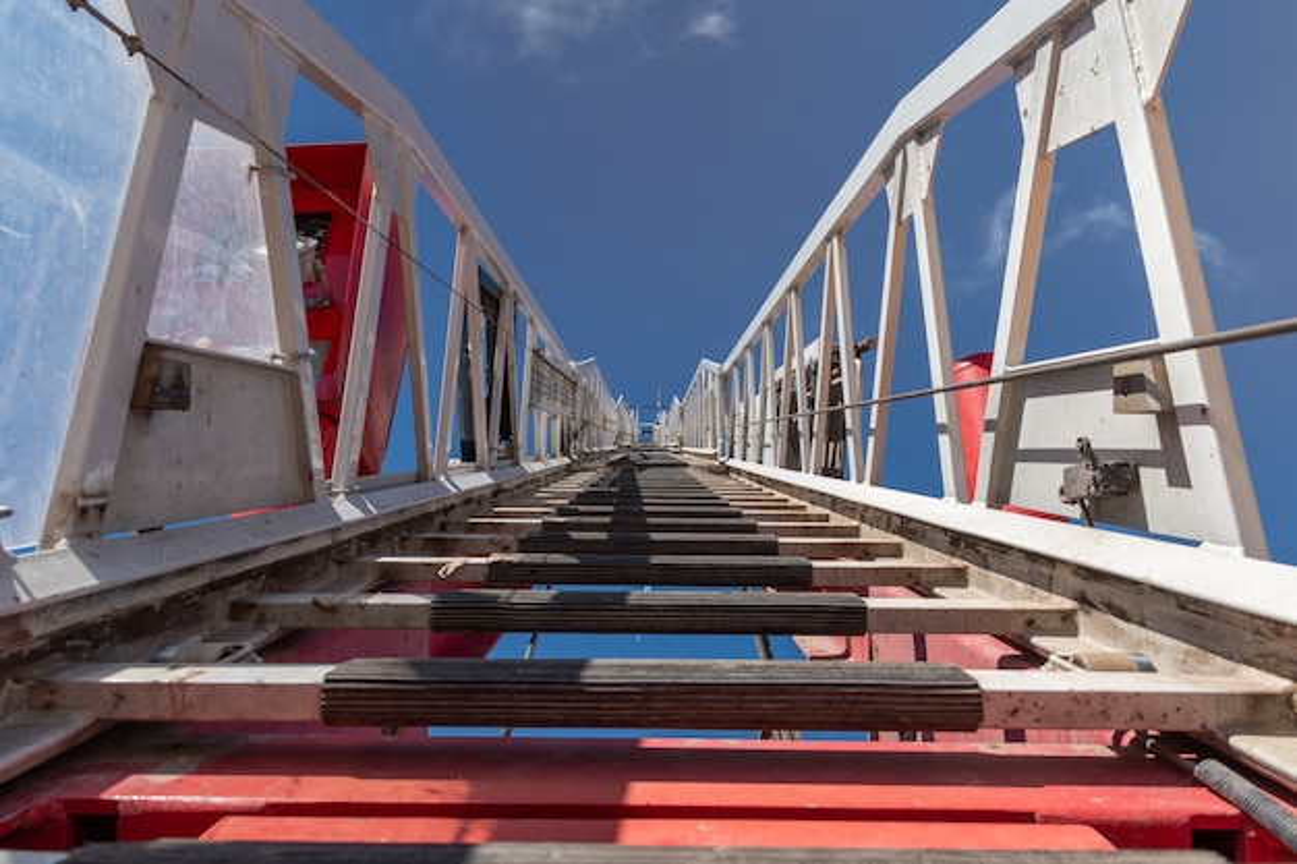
How far does the spot at <1134, 50> lie from the point of view of this shot? -> 0.570m.
Which of the vertical post located at <1020, 272> and the ladder rung located at <995, 701> is the camera farther from? -> The vertical post.
The spot at <90, 347> further away than the spot at <52, 715>? -> Yes.
please estimate depth for the spot at <284, 427> -> 0.724m.
